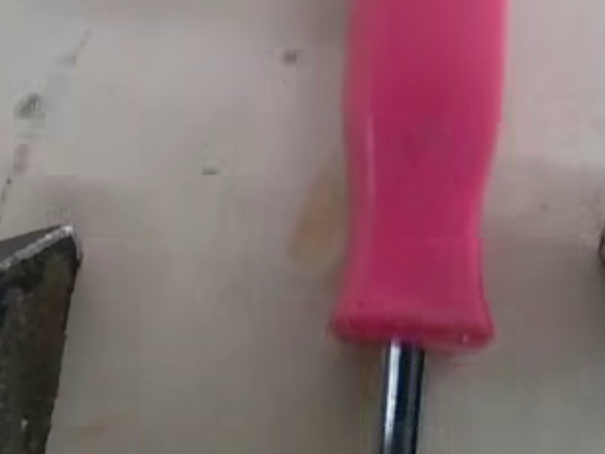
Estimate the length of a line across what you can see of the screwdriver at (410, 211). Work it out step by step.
Actual size ≈ 1.6 cm
Edges: (353, 209), (481, 215)
Size in the image = √((481 − 353)² + (215 − 209)²) = 128 px
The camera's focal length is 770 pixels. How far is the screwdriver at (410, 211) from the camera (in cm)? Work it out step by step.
Distance from the camera = focal length × actual size ÷ size in the image = 770 × 1.6 ÷ 128 = 9.6 cm
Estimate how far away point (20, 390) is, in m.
0.077
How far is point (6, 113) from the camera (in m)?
0.110
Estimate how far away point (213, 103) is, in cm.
11.0
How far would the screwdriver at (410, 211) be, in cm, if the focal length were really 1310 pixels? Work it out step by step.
Distance from the camera = focal length × actual size ÷ size in the image = 1310 × 1.6 ÷ 128 = 16.4 cm
